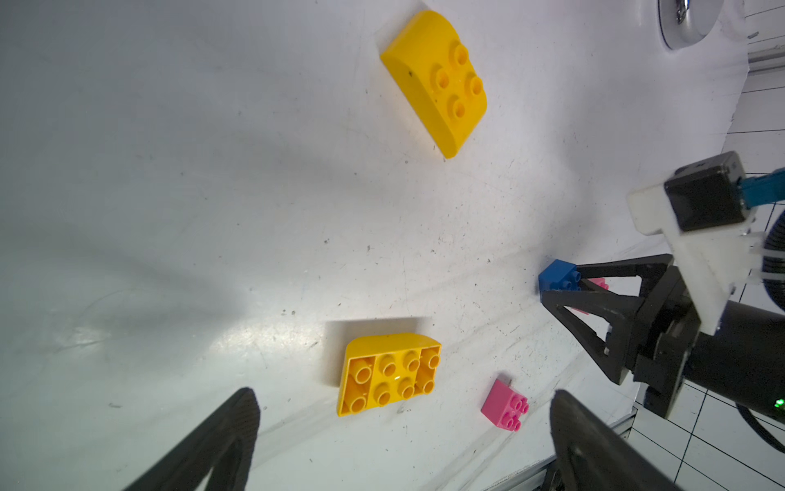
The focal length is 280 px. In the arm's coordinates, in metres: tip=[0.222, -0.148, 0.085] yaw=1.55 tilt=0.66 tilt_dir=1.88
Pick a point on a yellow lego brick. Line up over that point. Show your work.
Yellow lego brick: at (391, 363)
Going straight down, the gripper lands at: (329, 316)
Offset right in the image ≈ 0.025 m
Offset up in the image ≈ -0.026 m
Image right, in the arm's axes = (cos(yaw), sin(yaw)) = (cos(1.55), sin(1.55)) = (0.021, 1.000)
Image up, in the arm's axes = (-sin(yaw), cos(yaw)) = (-1.000, 0.021)
Move = offset right × image right + offset up × image up = 0.025 × (0.021, 1.000) + (-0.026) × (-1.000, 0.021) = (0.027, 0.024) m
Target = tip + move = (0.222, -0.148) + (0.027, 0.024) = (0.249, -0.124) m
Distance to move = √(0.027² + 0.024²) = 0.036 m
Lined up before moving (within 0.02 m)? 0.036 ≥ 0.02, so no
